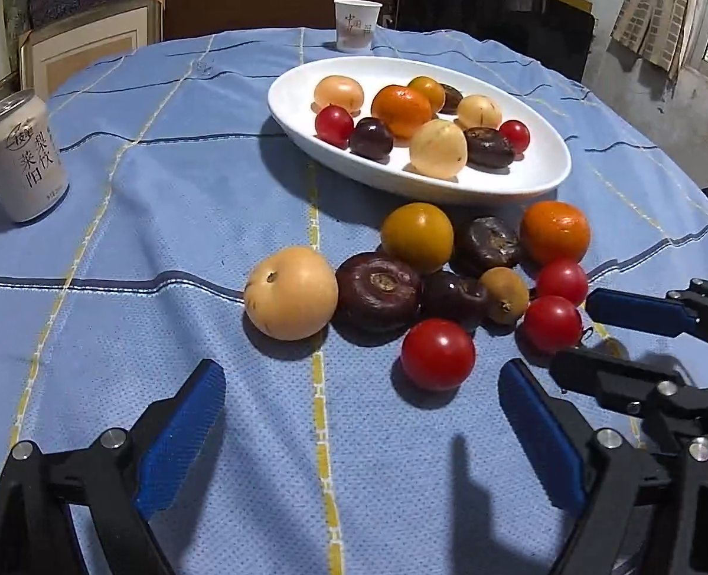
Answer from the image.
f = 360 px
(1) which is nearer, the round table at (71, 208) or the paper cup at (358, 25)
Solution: round table
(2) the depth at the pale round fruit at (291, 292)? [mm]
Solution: 143
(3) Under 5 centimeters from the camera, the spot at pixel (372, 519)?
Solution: No.
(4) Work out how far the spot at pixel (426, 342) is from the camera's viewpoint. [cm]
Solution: 13.8
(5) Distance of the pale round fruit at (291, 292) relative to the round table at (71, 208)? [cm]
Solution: 20.5
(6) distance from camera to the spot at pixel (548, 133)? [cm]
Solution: 28.1
